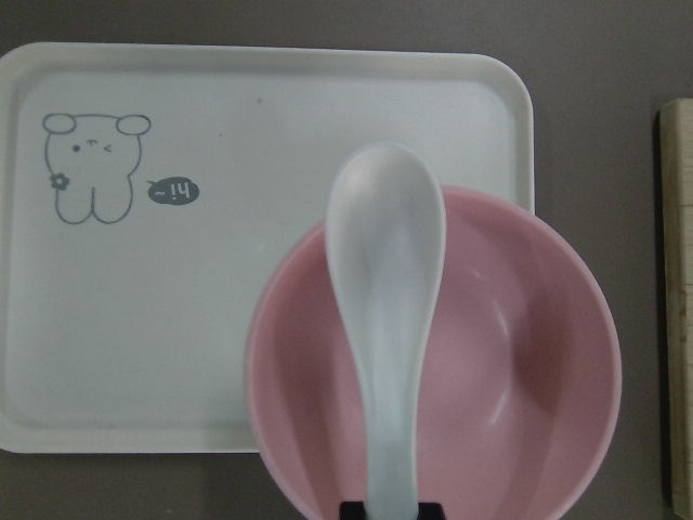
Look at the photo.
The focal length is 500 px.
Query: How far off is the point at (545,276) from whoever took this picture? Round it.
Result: Around 20 cm
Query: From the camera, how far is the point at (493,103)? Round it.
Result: Around 29 cm
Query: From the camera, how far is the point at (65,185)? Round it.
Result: Around 28 cm
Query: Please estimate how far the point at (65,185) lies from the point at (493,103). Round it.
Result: Around 25 cm
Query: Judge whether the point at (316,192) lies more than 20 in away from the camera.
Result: No
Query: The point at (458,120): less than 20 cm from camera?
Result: No
